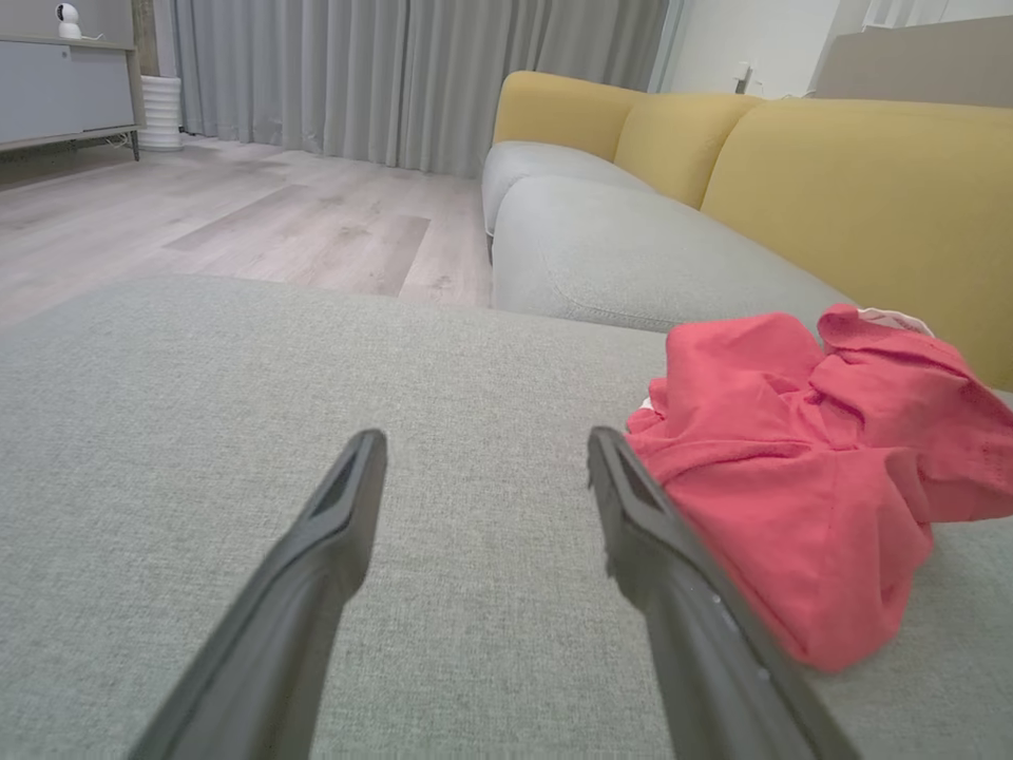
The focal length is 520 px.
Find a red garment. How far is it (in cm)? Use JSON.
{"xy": [815, 450], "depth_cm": 20.5}
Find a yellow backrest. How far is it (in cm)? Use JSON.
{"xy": [970, 214], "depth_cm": 70.4}
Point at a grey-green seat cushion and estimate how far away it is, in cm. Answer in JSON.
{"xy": [55, 499], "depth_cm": 21.1}
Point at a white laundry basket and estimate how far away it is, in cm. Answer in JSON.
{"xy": [158, 138], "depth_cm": 266.4}
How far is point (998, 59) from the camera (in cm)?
98.3
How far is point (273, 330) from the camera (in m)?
0.363
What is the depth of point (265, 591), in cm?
6.7
